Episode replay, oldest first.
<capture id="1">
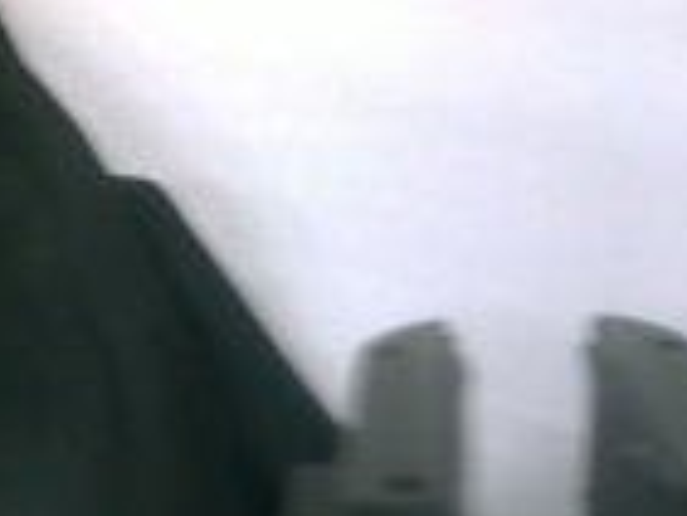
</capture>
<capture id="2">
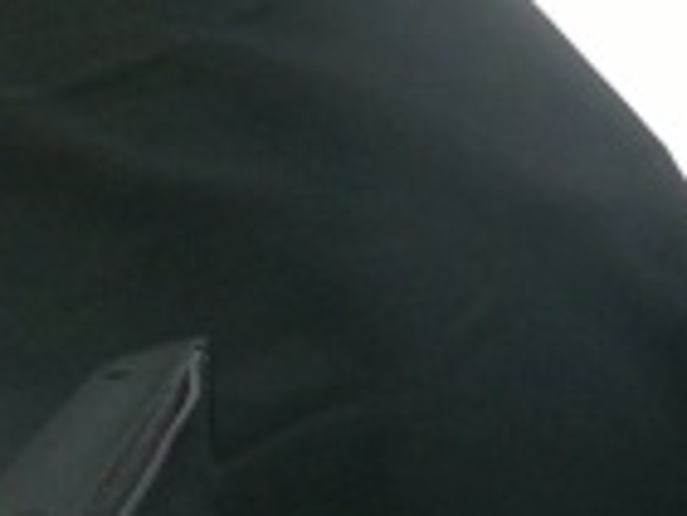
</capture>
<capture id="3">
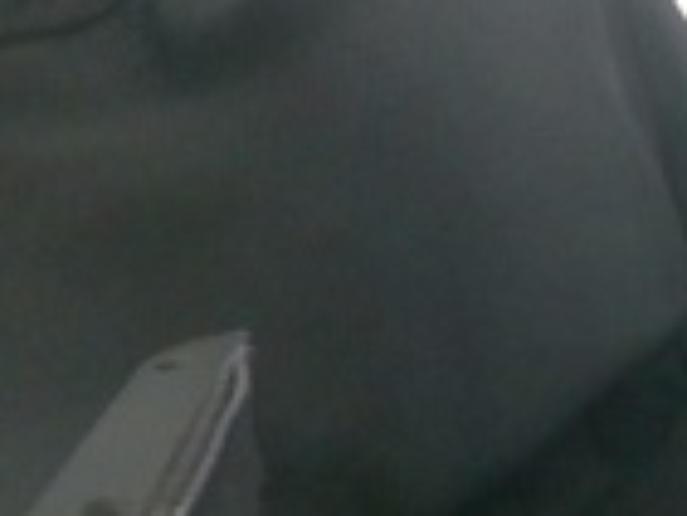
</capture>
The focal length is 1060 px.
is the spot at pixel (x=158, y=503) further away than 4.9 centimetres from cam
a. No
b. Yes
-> b.
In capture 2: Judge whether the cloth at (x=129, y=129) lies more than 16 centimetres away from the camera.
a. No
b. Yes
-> b.
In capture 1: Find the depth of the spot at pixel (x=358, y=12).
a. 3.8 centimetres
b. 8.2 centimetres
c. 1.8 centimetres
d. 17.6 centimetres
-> d.
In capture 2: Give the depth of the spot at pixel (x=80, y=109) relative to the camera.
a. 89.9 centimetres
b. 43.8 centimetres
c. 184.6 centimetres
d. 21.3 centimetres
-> d.
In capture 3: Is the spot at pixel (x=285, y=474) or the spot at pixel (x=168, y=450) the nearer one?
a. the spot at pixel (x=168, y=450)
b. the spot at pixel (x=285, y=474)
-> a.
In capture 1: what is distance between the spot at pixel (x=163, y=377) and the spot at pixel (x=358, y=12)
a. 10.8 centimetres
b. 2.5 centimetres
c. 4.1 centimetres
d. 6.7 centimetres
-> d.
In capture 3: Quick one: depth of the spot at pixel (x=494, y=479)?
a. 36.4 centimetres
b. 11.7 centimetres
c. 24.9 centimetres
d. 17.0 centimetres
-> d.
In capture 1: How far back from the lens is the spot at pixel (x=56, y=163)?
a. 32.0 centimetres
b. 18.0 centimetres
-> b.
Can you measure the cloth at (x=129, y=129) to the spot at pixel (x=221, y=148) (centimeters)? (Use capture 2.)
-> 2.0 centimetres
